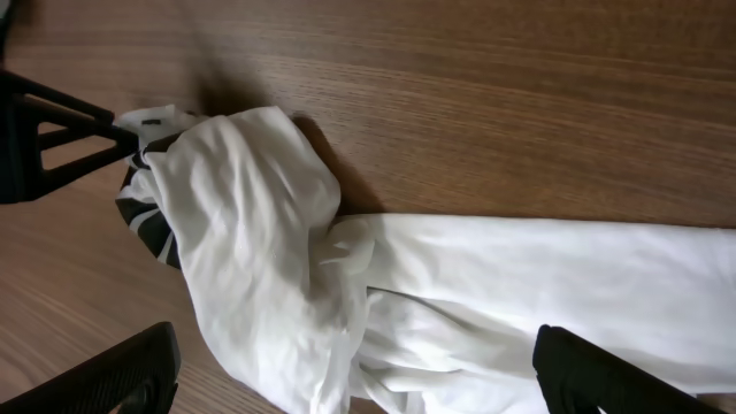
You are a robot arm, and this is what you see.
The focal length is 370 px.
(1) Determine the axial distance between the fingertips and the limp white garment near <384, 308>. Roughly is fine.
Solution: 14cm more.
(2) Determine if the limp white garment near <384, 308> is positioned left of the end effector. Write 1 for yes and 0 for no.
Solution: 0
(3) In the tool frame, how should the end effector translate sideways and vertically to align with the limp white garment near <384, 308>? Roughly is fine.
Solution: You'd move 1cm to the right and 10cm down.
